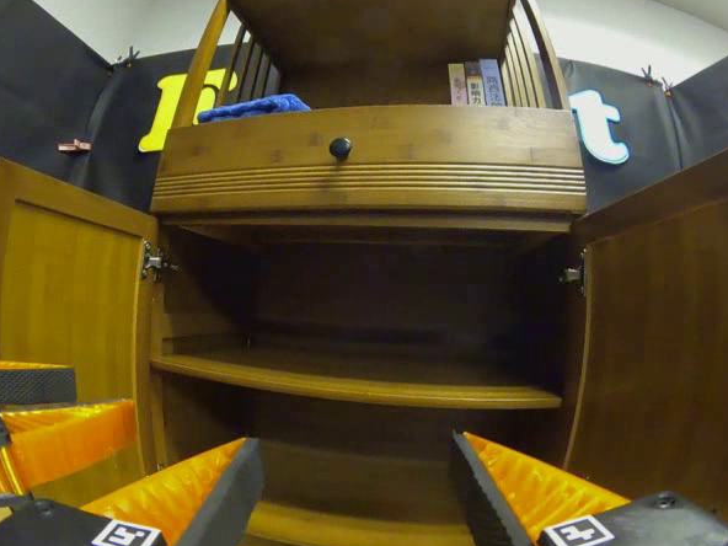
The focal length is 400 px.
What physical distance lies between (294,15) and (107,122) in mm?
761

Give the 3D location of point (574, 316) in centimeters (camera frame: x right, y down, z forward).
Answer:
(23.7, 5.7, 39.6)

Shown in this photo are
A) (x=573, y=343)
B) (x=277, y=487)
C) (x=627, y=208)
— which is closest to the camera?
(x=627, y=208)

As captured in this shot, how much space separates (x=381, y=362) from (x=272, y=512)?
36.0cm

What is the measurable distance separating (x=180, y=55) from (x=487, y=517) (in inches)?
57.34

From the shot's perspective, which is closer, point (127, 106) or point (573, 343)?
point (573, 343)

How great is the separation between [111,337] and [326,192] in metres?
0.321

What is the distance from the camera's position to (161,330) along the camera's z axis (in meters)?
0.496

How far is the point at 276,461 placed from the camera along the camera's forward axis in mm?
747

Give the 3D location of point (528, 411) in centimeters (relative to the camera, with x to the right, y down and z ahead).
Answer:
(25.2, 24.0, 53.3)

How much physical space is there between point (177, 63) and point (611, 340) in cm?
139.8

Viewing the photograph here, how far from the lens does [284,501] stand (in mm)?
587

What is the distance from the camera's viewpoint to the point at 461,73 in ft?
2.244

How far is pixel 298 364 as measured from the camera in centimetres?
58.4

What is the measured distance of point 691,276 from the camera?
0.678ft

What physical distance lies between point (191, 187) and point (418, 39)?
644 millimetres

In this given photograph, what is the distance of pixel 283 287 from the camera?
2.707 ft

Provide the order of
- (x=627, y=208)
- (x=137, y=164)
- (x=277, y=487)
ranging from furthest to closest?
(x=137, y=164), (x=277, y=487), (x=627, y=208)

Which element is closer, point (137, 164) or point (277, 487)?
point (277, 487)

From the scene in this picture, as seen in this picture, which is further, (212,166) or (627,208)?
(212,166)

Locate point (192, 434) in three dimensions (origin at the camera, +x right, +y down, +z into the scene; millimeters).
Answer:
(-275, 300, 548)

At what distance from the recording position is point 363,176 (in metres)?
0.442

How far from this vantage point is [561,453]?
374 mm
